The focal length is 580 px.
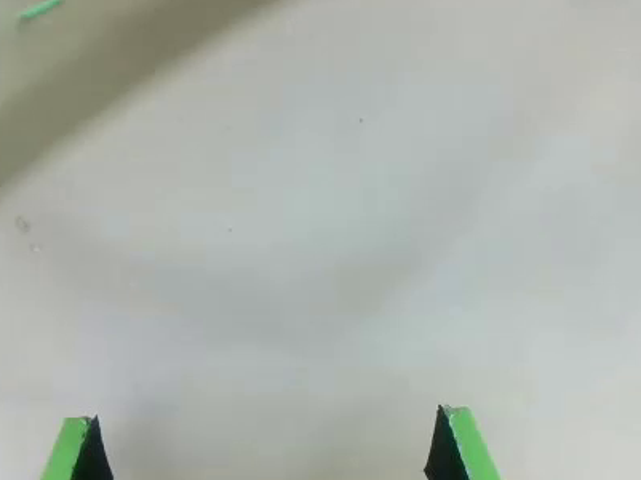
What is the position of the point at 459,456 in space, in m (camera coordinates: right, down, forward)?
(0.030, 0.045, 0.114)

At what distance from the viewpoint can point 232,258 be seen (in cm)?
24.3

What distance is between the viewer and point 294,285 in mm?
241

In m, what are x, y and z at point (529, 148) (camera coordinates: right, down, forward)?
(0.094, -0.041, 0.247)

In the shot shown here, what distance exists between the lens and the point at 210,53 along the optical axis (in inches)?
10.06

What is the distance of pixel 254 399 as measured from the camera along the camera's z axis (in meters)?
0.23

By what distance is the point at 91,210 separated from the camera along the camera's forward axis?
24.6 centimetres

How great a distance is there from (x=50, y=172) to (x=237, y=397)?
0.14 meters

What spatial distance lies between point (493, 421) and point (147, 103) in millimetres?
208

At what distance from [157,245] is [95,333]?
48 mm

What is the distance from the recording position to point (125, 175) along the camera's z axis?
0.815 ft

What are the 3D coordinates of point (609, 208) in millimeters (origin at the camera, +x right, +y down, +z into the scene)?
(133, -15, 243)

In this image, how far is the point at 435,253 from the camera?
24.2cm

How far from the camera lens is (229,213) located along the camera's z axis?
9.65 inches

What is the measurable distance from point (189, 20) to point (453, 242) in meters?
0.16

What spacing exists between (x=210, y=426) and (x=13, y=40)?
21.7 cm

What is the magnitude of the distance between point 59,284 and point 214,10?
14.7cm

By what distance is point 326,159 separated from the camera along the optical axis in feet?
0.81
